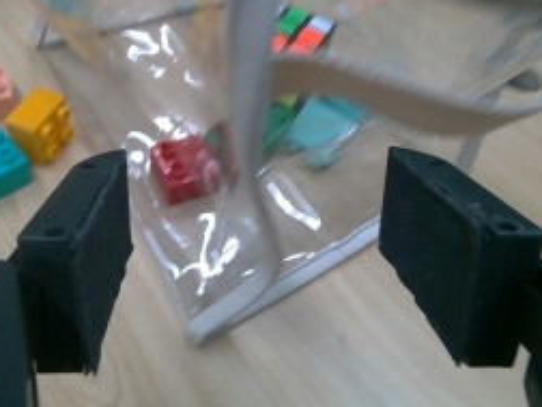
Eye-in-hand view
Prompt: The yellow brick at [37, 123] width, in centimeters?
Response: 3.5

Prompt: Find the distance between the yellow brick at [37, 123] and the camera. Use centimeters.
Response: 25.4

